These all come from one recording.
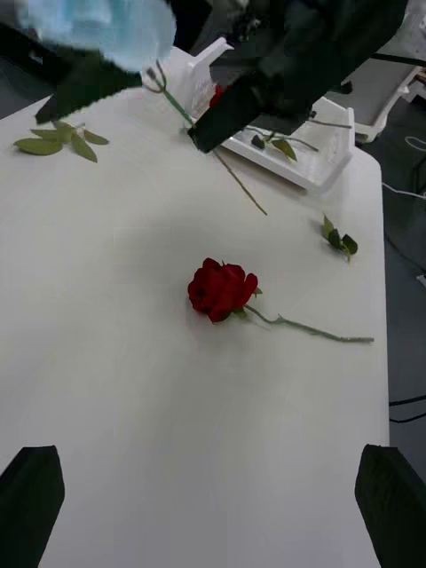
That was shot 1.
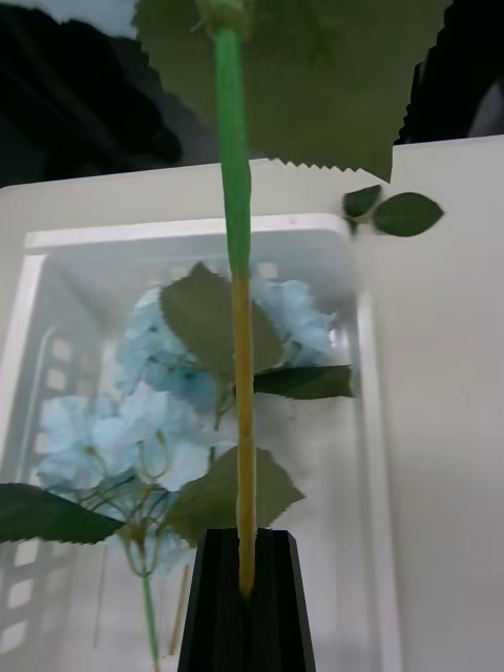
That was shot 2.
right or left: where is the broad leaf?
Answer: right
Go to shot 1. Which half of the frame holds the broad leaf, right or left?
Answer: left
